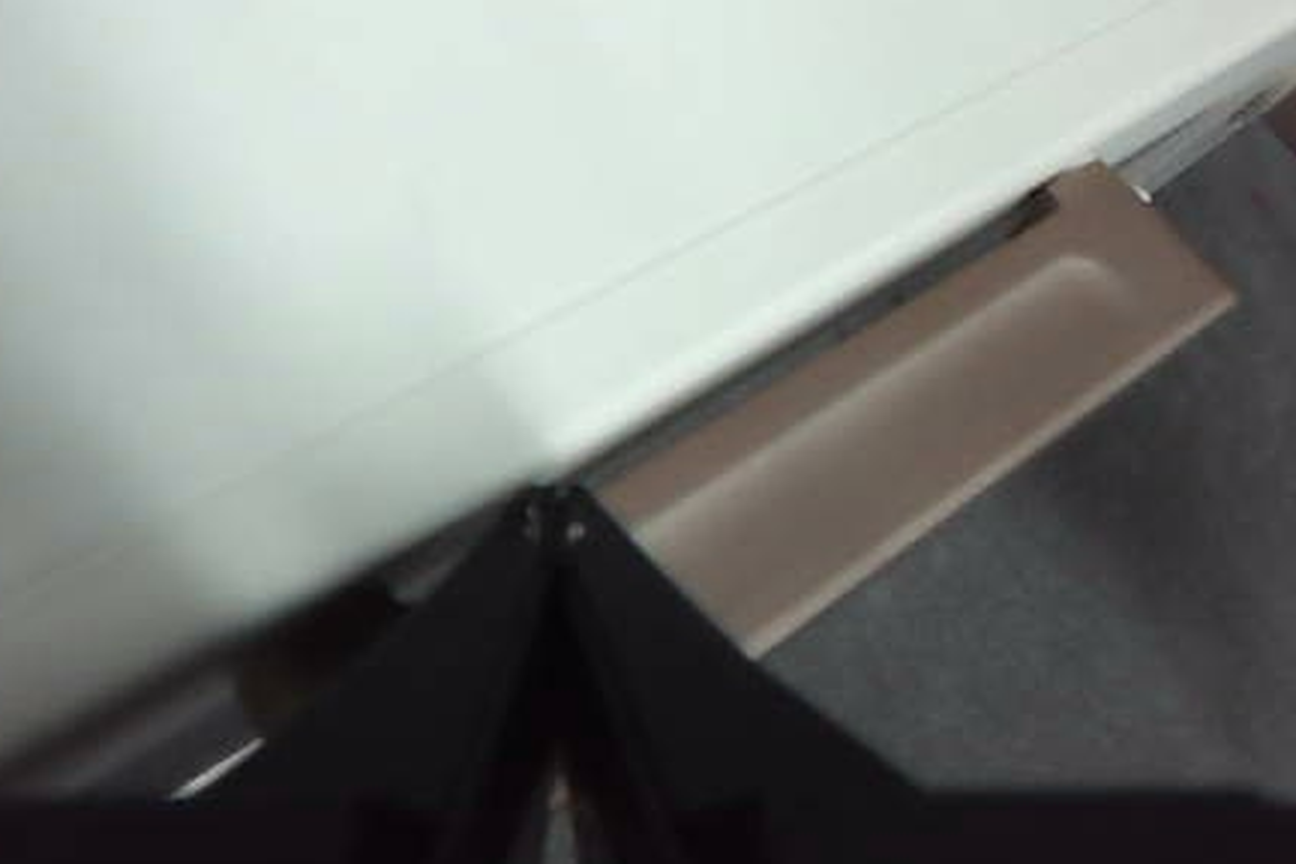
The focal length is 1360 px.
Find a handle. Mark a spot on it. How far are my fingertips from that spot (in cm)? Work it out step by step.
Where the fingertips would meet: at (564, 586), depth ≈ 12.3 cm
Handle: at (907, 412), depth ≈ 15.8 cm
Forward = object depth - fingertip depth = 15.8 - 12.3 = 3.5 cm
Right of the fingertips ≈ 4.0 cm
Down from the fingertips ≈ -1.2 cm
Total distance = √(forward² + right² + down²) = √(3.5² + 4.0² + (-1.2)²) = 5.4 cm
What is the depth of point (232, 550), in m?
0.125
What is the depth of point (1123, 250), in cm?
18.1
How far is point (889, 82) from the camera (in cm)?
17.1
